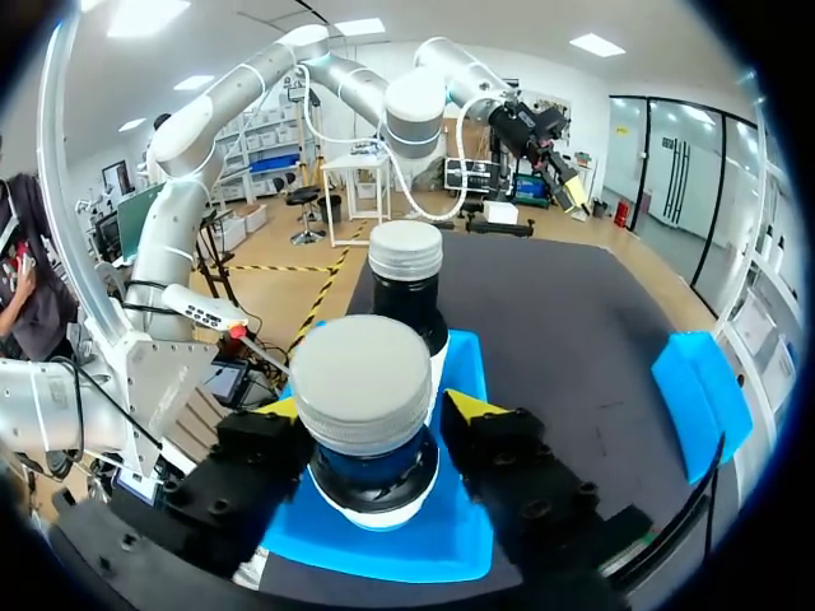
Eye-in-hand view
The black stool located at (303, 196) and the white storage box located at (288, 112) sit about 83.3 inches from each other.
